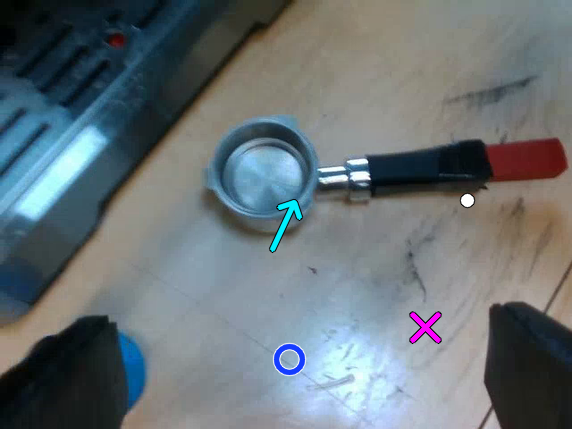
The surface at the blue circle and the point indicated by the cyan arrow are 8.9 cm apart.
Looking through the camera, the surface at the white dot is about 33.9 cm away.
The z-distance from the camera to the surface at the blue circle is 30.4 cm.
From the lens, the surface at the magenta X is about 31.3 cm away.
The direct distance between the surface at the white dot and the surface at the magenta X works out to 8.5 cm.
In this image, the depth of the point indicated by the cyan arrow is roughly 29.0 cm.
